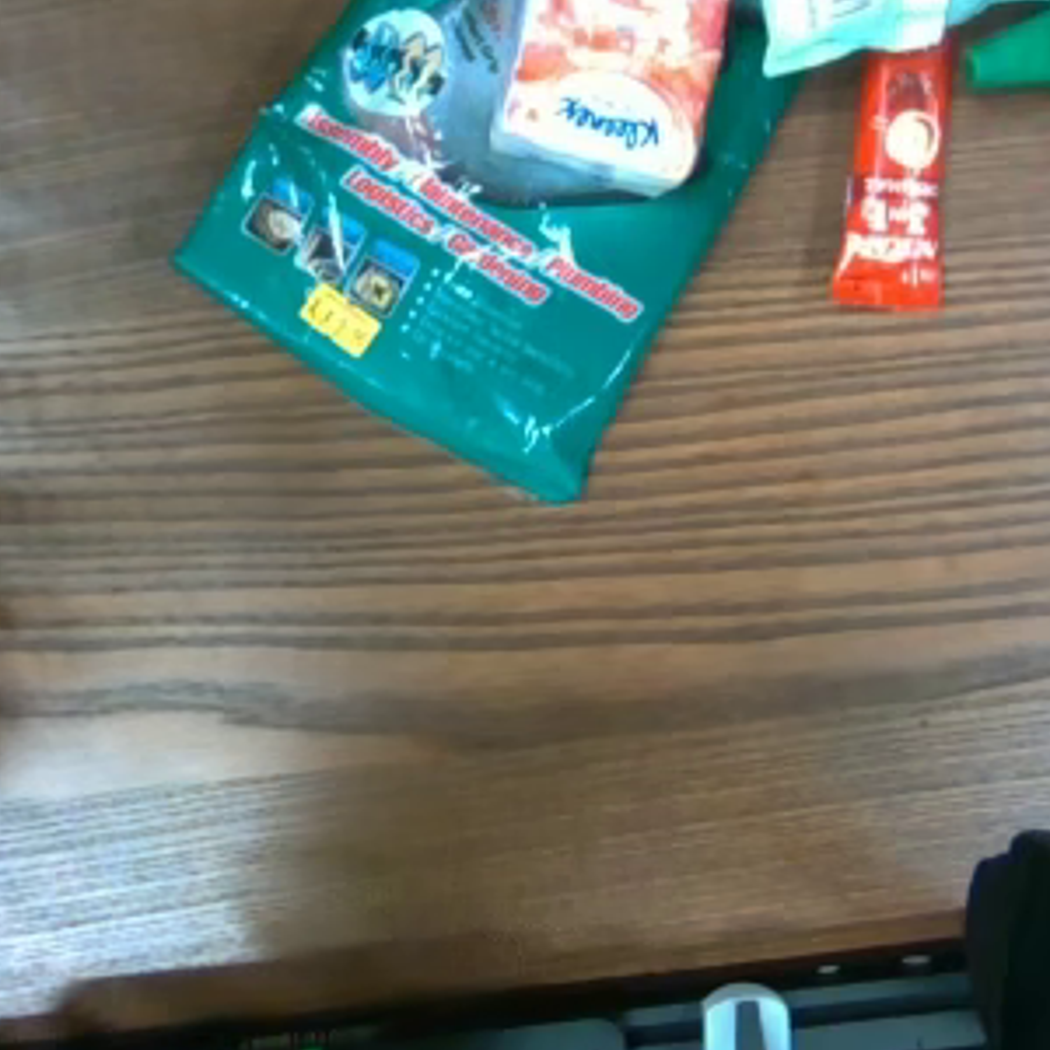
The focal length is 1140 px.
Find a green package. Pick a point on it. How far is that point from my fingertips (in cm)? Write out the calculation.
Where the fingertips would meet: pixel (439, 892), depth: about 9.5 cm
Green package: pixel (467, 208), depth: about 32.9 cm
Forward = object depth - fingertip depth = 32.9 - 9.5 = 23.4 cm
Right of the fingertips: about 0.6 cm
Down from the fingertips: about -11.5 cm
Distance = sqrt(forward^2 + right^2 + down^2) = sqrt(23.4^2 + 0.6^2 + (-11.5)^2) = 26.1 cm
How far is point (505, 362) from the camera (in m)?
0.34
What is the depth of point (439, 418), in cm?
34.2
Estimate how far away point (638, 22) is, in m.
0.31
